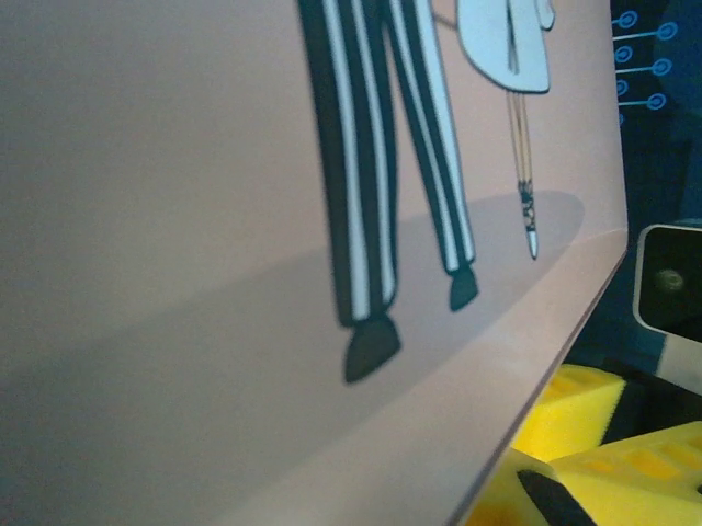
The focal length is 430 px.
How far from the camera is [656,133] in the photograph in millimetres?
491

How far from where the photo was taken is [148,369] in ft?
0.098

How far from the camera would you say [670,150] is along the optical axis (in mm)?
488

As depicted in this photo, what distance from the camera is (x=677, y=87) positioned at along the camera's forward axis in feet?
1.552

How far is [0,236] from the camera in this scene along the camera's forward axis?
0.087ft

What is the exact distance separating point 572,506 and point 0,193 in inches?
2.67

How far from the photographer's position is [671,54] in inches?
18.52

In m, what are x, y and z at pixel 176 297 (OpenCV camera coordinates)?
(-0.013, 0.003, 0.032)

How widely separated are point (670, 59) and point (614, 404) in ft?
1.632

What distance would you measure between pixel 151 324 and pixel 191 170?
0.041 ft

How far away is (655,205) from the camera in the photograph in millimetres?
506

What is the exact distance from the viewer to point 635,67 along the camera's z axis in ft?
1.608

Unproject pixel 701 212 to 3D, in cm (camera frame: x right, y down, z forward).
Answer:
(40.2, -5.8, 48.4)

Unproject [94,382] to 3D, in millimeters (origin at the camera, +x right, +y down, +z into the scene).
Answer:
(-17, 8, 28)

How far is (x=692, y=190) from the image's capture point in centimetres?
48.4
